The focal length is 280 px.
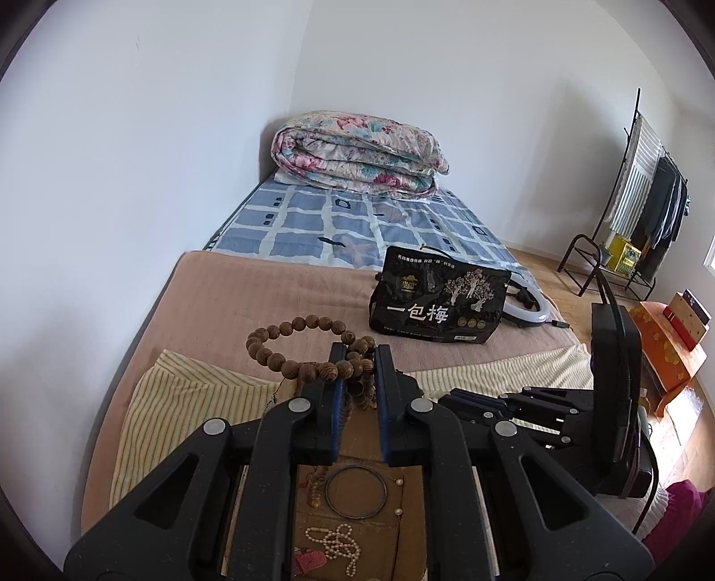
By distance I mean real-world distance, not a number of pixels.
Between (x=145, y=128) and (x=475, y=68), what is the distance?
1.690m

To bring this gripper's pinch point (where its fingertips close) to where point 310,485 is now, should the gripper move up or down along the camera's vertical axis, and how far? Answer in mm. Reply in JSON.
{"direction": "down", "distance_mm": 188}

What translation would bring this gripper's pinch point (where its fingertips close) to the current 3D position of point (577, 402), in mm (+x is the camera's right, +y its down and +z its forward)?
(176, 62, 22)

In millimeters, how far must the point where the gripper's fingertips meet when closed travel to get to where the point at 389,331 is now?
346

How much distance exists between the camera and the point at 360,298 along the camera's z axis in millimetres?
531

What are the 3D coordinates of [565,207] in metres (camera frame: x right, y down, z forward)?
(1.648, -0.592, 1.687)

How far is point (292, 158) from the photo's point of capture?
3.209ft

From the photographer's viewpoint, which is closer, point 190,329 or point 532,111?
point 190,329

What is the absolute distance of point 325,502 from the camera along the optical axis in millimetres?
225

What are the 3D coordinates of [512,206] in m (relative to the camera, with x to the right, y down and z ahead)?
(1.100, -0.537, 1.703)

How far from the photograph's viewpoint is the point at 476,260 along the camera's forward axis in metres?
0.825

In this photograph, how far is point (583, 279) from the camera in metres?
1.712

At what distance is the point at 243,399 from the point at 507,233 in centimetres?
205.8

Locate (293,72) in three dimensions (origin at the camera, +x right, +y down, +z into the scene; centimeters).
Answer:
(-33.8, -108.6, 109.5)

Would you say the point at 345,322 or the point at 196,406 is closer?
the point at 196,406

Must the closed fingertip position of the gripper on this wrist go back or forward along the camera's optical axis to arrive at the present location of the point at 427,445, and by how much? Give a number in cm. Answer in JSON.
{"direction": "back", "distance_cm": 6.9}

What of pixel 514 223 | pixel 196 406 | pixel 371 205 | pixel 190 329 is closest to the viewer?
pixel 196 406

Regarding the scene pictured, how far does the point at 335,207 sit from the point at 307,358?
65.6 cm

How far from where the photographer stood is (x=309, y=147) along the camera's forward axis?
0.971 meters

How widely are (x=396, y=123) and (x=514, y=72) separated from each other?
1023 millimetres

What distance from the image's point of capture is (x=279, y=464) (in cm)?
5.0

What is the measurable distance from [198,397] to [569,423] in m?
0.389

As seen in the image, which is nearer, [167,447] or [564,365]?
[167,447]

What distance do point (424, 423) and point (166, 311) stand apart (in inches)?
18.40

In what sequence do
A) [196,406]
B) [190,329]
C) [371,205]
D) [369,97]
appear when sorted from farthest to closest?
1. [369,97]
2. [371,205]
3. [190,329]
4. [196,406]

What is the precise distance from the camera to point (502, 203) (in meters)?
1.689

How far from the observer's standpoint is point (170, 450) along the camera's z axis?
21.8cm
